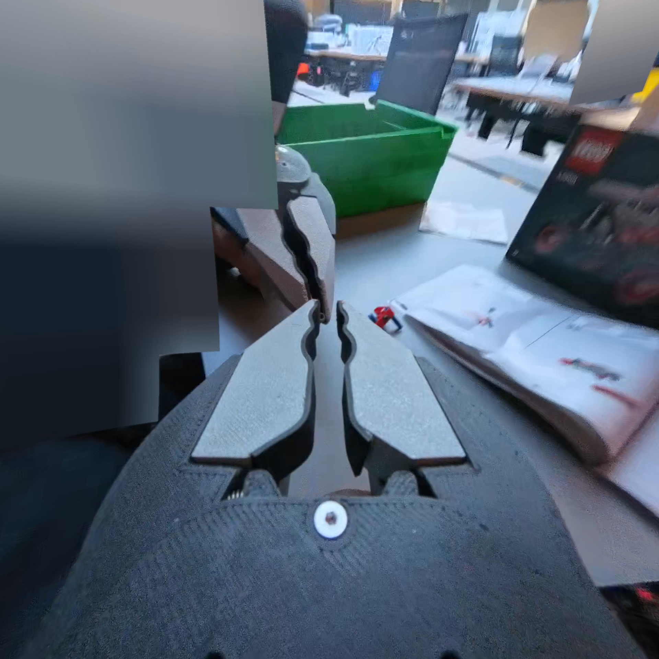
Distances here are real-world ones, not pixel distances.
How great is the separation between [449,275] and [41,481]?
38.2cm

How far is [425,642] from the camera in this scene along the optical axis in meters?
0.038

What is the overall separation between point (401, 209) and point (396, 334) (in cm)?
27.2

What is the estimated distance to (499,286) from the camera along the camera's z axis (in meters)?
0.296

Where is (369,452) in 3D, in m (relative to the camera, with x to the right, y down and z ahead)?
(0.010, 0.031, 0.070)

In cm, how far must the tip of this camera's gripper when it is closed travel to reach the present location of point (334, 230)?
7.2

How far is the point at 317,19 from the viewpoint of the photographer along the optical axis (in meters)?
4.144

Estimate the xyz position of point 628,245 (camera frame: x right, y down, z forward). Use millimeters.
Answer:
(261, -74, 241)

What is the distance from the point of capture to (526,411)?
0.661ft

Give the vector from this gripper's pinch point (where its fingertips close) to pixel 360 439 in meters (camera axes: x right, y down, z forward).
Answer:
(0.008, 0.042, -0.083)

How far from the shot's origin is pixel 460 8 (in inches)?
192.75

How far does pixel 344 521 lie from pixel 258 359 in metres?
0.057

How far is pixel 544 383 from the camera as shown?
0.190 metres

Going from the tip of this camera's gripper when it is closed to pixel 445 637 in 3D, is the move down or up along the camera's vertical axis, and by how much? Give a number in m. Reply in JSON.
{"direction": "down", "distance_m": 0.056}

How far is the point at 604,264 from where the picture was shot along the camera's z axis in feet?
0.854

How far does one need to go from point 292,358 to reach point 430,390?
45 mm

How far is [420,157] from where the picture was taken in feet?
1.263

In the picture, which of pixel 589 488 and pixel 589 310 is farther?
pixel 589 310

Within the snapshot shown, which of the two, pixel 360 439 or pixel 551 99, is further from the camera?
pixel 551 99

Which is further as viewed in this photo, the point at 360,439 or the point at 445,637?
the point at 360,439

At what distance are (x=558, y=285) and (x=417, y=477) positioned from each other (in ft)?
1.121

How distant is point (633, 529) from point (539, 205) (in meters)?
0.281

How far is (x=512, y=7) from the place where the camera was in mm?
4691

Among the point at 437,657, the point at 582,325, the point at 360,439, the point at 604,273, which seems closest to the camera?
the point at 437,657

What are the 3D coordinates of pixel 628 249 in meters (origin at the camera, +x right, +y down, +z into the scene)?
(0.262, -0.070, 0.242)

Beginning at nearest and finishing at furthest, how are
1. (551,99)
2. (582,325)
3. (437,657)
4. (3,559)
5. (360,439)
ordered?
(437,657)
(360,439)
(3,559)
(582,325)
(551,99)

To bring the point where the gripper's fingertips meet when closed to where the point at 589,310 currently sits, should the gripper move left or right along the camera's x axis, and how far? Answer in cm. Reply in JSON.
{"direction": "right", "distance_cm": 26.3}
